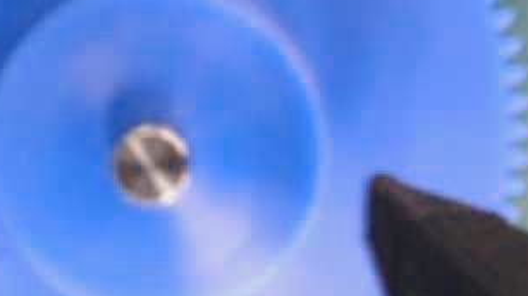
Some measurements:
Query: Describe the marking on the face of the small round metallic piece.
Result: A light diagonal streak
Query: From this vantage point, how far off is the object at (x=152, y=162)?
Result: Around 6.3 inches
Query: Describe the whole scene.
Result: A blurry close-up shows a glossy blue surface with a large circular area on the left and a small round metallic piece in the middle of it. A dark, pointed object reaches in from the lower right. A strip of green with a jagged border runs down the right edge.
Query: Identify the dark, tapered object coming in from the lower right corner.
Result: Probably a gripper fingertip
